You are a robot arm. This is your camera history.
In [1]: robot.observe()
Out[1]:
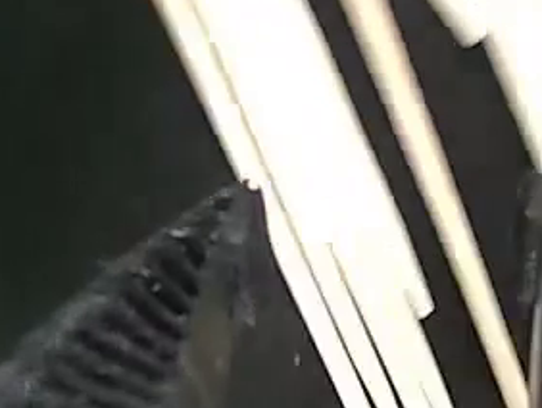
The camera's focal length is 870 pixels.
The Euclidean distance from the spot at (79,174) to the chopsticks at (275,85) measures 4.8 cm.
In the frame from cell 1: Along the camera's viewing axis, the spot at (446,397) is 22.2 cm out.
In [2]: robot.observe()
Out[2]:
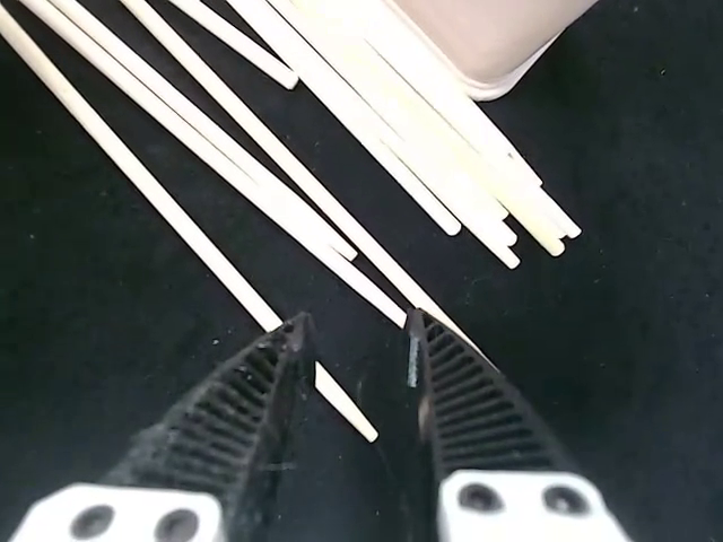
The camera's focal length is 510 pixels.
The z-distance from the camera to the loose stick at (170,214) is 16.2 cm.
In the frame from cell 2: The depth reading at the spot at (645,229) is 20.0 cm.
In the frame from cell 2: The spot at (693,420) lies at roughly 19.4 cm from the camera.
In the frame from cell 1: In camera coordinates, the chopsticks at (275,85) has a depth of 19.7 cm.
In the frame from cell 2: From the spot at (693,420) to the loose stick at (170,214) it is 20.3 cm.
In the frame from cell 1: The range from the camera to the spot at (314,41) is 19.5 cm.
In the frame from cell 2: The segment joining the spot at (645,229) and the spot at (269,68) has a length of 15.3 cm.
